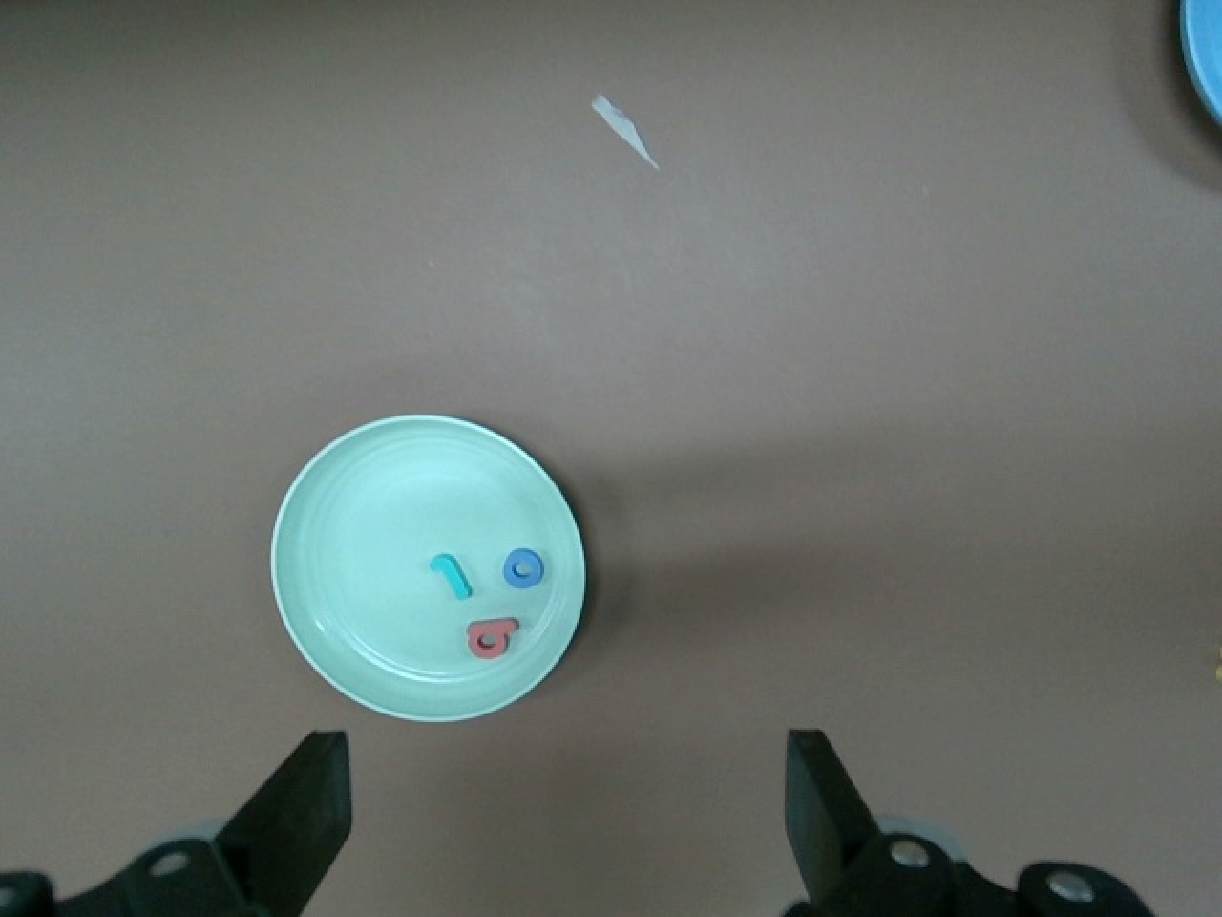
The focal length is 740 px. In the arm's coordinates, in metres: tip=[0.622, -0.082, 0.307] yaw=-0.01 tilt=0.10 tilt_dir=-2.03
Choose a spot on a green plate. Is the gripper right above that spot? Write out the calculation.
Green plate: pixel (430, 558)
Spot straight below the gripper: (621, 478)
Offset right in the picture ~ -0.125 m
Offset up in the picture ~ -0.051 m
Picture right, in the arm's axes = (cos(yaw), sin(yaw)) = (cos(-0.01), sin(-0.01)) = (1.000, -0.010)
Picture up, in the arm's axes = (-sin(yaw), cos(yaw)) = (0.010, 1.000)
Move = offset right * picture right + offset up * picture up = -0.125 * (1.000, -0.010) + (-0.051) * (0.010, 1.000) = (-0.126, -0.050) m
Goal = tip + move = (0.622, -0.082) + (-0.126, -0.050) = (0.496, -0.132) m
Length of the move = sqrt((-0.126)**2 + (-0.050)**2) = 0.136 m
Lined up (within 0.02 m)? 0.136 >= 0.02, so no
